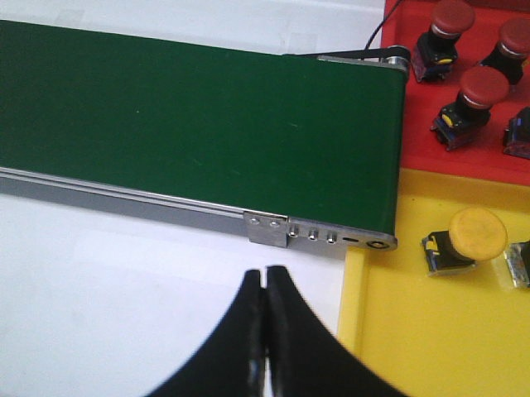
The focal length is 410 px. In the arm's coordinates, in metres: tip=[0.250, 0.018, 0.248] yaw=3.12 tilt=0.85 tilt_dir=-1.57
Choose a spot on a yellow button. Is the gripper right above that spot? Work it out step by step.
Yellow button: pixel (477, 233)
Spot straight below the gripper: (281, 369)
Error right in the picture ~ 0.137 m
Error up in the picture ~ 0.077 m
Picture right, in the arm's axes = (cos(yaw), sin(yaw)) = (cos(3.12), sin(3.12)) = (-1.000, 0.022)
Picture up, in the arm's axes = (-sin(yaw), cos(yaw)) = (-0.022, -1.000)
Move = error right * picture right + error up * picture up = 0.137 * (-1.000, 0.022) + 0.077 * (-0.022, -1.000) = (-0.139, -0.074) m
New position = tip + move = (0.250, 0.018) + (-0.139, -0.074) = (0.111, -0.056) m
Length of the move = sqrt((-0.139)**2 + (-0.074)**2) = 0.157 m
Lined up (within 0.02 m)? 0.157 >= 0.02, so no
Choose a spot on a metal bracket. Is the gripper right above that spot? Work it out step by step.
Metal bracket: pixel (266, 227)
Spot straight below the gripper: (281, 369)
Error right in the picture ~ -0.009 m
Error up in the picture ~ 0.097 m
Picture right, in the arm's axes = (cos(yaw), sin(yaw)) = (cos(3.12), sin(3.12)) = (-1.000, 0.022)
Picture up, in the arm's axes = (-sin(yaw), cos(yaw)) = (-0.022, -1.000)
Move = error right * picture right + error up * picture up = -0.009 * (-1.000, 0.022) + 0.097 * (-0.022, -1.000) = (0.007, -0.097) m
New position = tip + move = (0.250, 0.018) + (0.007, -0.097) = (0.257, -0.079) m
Length of the move = sqrt(0.007**2 + (-0.097)**2) = 0.097 m
Lined up (within 0.02 m)? 0.097 >= 0.02, so no
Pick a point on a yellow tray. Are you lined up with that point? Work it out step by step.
Yellow tray: pixel (450, 335)
Spot straight below the gripper: (281, 369)
Error right in the picture ~ 0.134 m
Error up in the picture ~ 0.023 m
Picture right, in the arm's axes = (cos(yaw), sin(yaw)) = (cos(3.12), sin(3.12)) = (-1.000, 0.022)
Picture up, in the arm's axes = (-sin(yaw), cos(yaw)) = (-0.022, -1.000)
Move = error right * picture right + error up * picture up = 0.134 * (-1.000, 0.022) + 0.023 * (-0.022, -1.000) = (-0.135, -0.020) m
New position = tip + move = (0.250, 0.018) + (-0.135, -0.020) = (0.115, -0.002) m
Length of the move = sqrt((-0.135)**2 + (-0.020)**2) = 0.136 m
Lined up (within 0.02 m)? 0.136 >= 0.02, so no
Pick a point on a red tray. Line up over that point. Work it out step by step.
Red tray: pixel (483, 160)
Spot straight below the gripper: (281, 369)
Error right in the picture ~ 0.194 m
Error up in the picture ~ 0.176 m
Picture right, in the arm's axes = (cos(yaw), sin(yaw)) = (cos(3.12), sin(3.12)) = (-1.000, 0.022)
Picture up, in the arm's axes = (-sin(yaw), cos(yaw)) = (-0.022, -1.000)
Move = error right * picture right + error up * picture up = 0.194 * (-1.000, 0.022) + 0.176 * (-0.022, -1.000) = (-0.198, -0.172) m
New position = tip + move = (0.250, 0.018) + (-0.198, -0.172) = (0.052, -0.154) m
Length of the move = sqrt((-0.198)**2 + (-0.172)**2) = 0.262 m
Lined up to begin with (within 0.02 m)? 0.262 >= 0.02, so no
